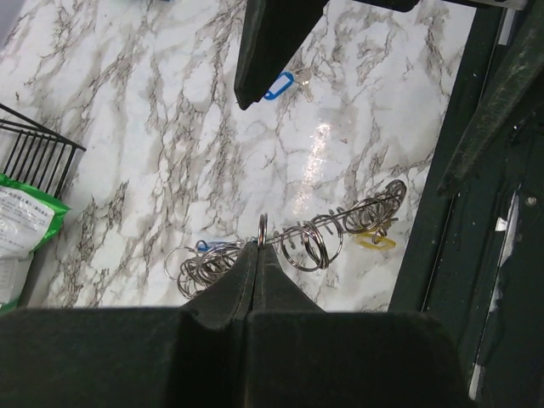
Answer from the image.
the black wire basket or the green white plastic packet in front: the green white plastic packet
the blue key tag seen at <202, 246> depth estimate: 428 millimetres
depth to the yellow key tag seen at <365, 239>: 398 millimetres
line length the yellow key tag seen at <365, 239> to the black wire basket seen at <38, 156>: 484 millimetres
